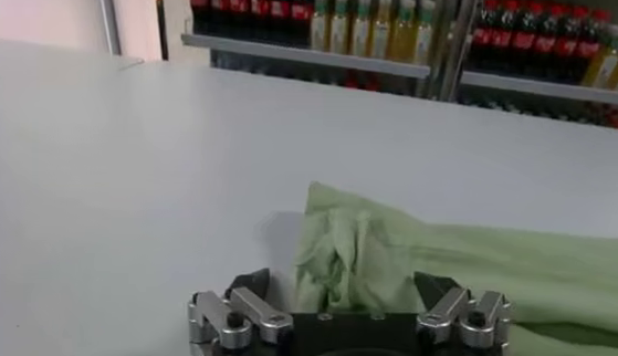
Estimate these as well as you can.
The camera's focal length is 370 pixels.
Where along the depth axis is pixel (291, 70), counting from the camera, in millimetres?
1551 mm
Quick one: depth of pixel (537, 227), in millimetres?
315 mm
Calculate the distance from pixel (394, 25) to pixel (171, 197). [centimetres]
114 cm
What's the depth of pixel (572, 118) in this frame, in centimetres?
141 cm
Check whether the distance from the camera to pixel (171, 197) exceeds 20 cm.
yes
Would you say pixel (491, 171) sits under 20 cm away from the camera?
no
